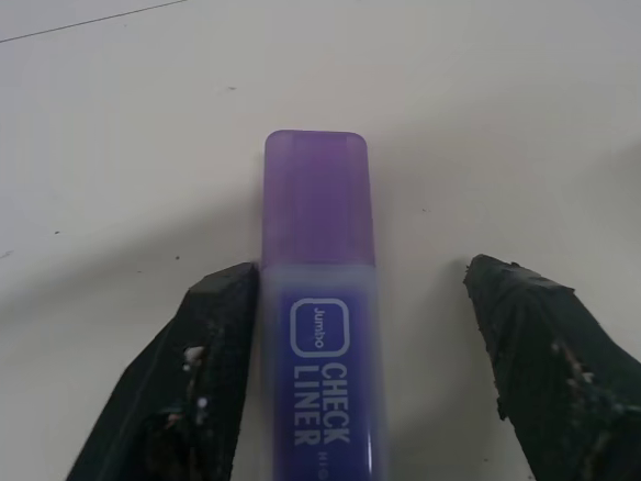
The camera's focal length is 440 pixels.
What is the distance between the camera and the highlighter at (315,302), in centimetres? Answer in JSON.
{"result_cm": 8.9}

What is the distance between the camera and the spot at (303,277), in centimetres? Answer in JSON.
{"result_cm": 9.1}

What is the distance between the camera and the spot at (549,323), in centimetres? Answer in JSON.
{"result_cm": 6.8}

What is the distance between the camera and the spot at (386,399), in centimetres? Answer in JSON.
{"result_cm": 9.5}

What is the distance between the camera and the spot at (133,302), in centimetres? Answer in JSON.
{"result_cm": 10.5}

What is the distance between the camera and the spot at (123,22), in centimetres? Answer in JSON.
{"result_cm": 14.1}

